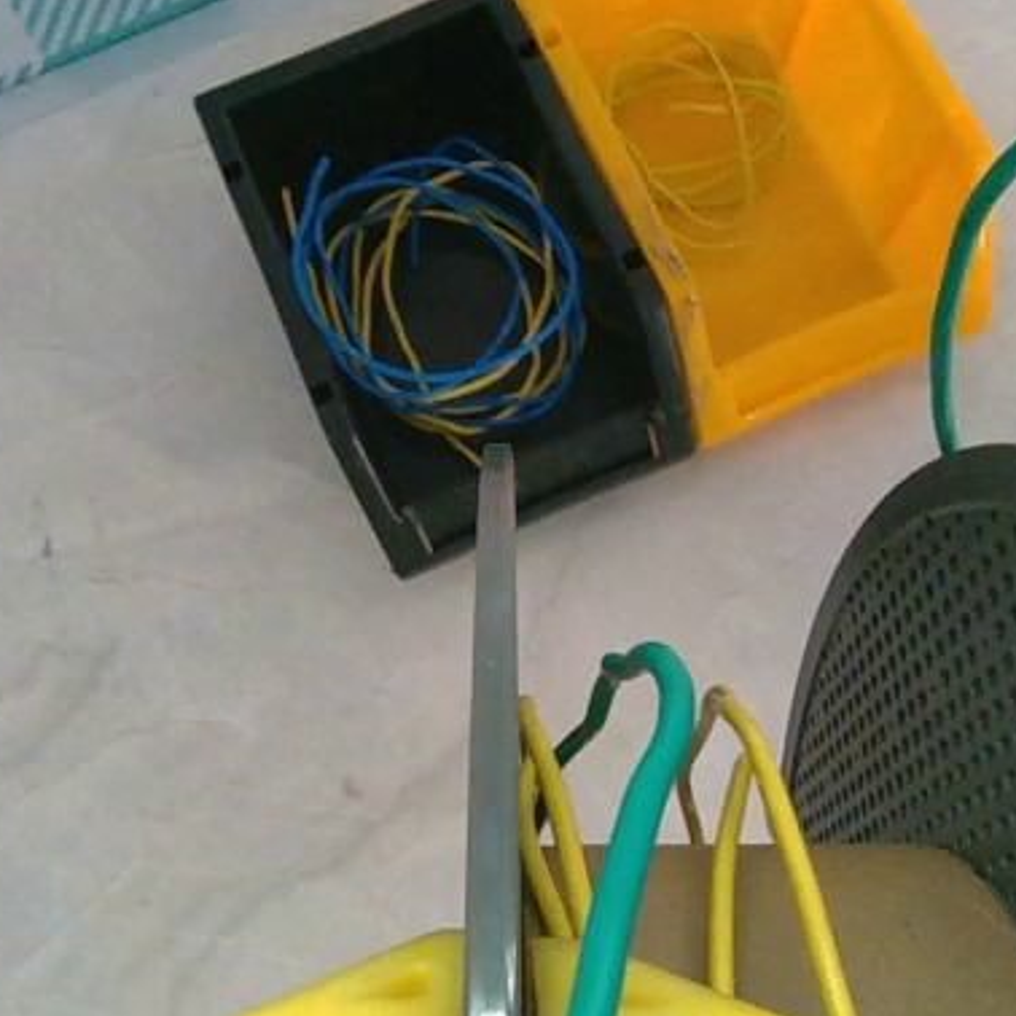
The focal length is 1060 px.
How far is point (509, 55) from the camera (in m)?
0.37
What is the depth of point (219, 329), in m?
0.44
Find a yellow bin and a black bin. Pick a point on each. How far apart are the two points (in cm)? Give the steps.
Yellow bin: pixel (821, 288), depth ≈ 42.7 cm
Black bin: pixel (450, 68), depth ≈ 39.1 cm
Gap across the image ≈ 16.5 cm
Depth gap = 42.7 - 39.1 = 3.6 cm
Total distance = √(gap across the image² + depth gap²) = √(16.5² + 3.6²) = 16.9 cm
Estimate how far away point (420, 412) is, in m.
0.40
